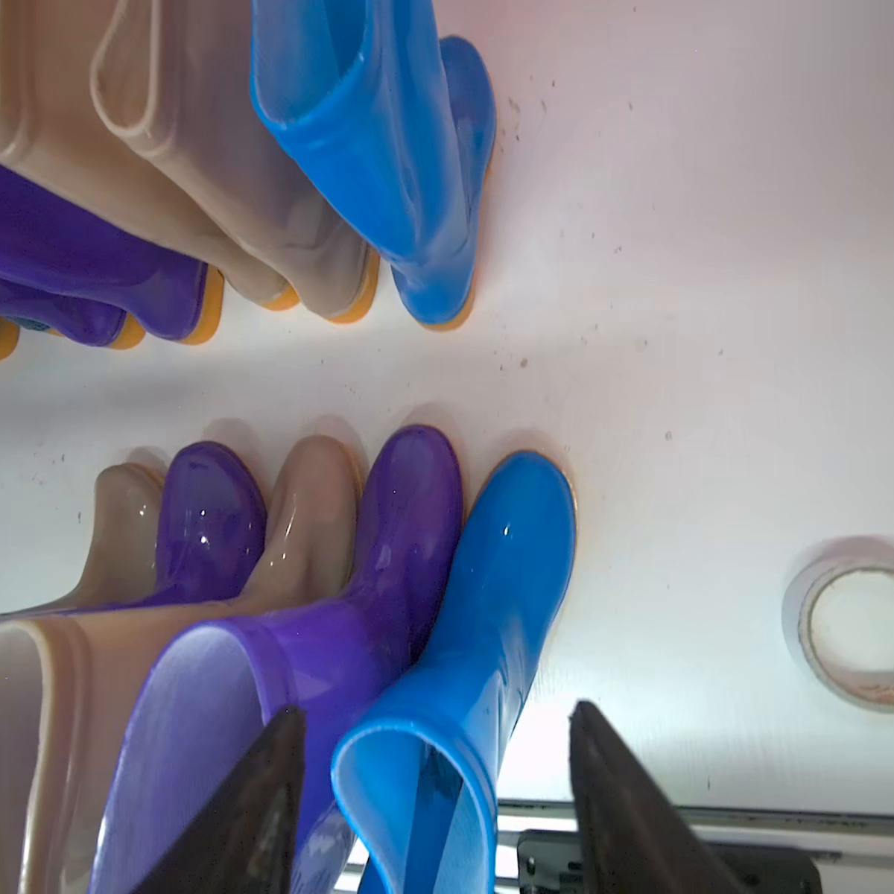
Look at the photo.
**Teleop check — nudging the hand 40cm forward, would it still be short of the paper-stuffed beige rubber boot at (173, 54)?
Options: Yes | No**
No

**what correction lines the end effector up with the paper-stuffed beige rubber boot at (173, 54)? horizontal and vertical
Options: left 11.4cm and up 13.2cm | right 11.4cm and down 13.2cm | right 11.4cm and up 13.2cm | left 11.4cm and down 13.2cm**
left 11.4cm and up 13.2cm

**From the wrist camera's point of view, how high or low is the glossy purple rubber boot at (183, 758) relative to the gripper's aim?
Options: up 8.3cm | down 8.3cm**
down 8.3cm

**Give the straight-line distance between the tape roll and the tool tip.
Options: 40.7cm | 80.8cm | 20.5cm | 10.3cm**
40.7cm

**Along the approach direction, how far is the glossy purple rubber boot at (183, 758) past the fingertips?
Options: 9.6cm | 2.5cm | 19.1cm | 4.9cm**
4.9cm

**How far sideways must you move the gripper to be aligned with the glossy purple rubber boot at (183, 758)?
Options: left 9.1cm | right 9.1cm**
left 9.1cm

